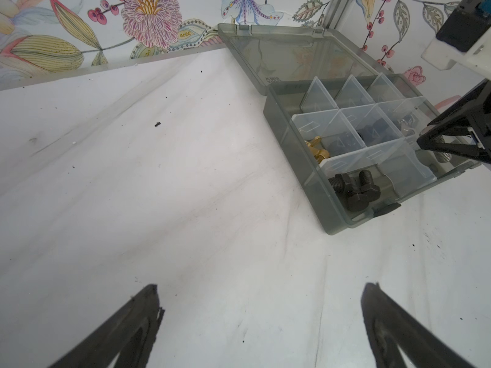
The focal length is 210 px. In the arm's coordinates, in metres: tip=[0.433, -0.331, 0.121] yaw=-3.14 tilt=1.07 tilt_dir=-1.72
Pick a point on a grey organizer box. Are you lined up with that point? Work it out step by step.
Grey organizer box: at (367, 113)
Where the gripper would land if it went straight down: (230, 308)
Offset right in the picture ≈ 0.175 m
Offset up in the picture ≈ 0.231 m
Picture right, in the arm's axes = (cos(yaw), sin(yaw)) = (cos(-3.14), sin(-3.14)) = (-1.000, -0.002)
Picture up, in the arm's axes = (-sin(yaw), cos(yaw)) = (0.002, -1.000)
Move = offset right × picture right + offset up × picture up = 0.175 × (-1.000, -0.002) + 0.231 × (0.002, -1.000) = (-0.175, -0.231) m
New position = tip + move = (0.433, -0.331) + (-0.175, -0.231) = (0.258, -0.562) m
Distance to move = √((-0.175)² + (-0.231)²) = 0.290 m
Lined up (within 0.02 m)? 0.290 ≥ 0.02, so no
